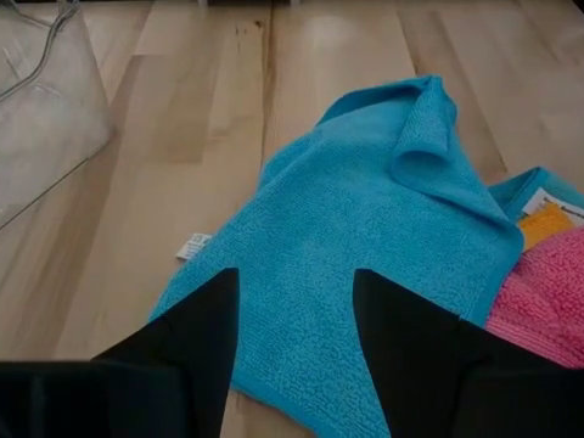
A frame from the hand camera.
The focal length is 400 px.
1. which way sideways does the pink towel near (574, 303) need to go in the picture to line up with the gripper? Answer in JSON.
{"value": "left"}
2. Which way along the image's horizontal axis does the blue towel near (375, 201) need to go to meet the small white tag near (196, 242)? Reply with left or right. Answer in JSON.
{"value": "left"}
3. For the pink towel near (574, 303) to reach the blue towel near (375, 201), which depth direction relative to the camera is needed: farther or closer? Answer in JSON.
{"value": "farther"}
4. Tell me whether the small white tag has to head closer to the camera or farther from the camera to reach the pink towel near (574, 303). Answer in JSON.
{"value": "closer"}
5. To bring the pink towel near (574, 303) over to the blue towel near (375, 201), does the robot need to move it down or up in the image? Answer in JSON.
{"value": "up"}
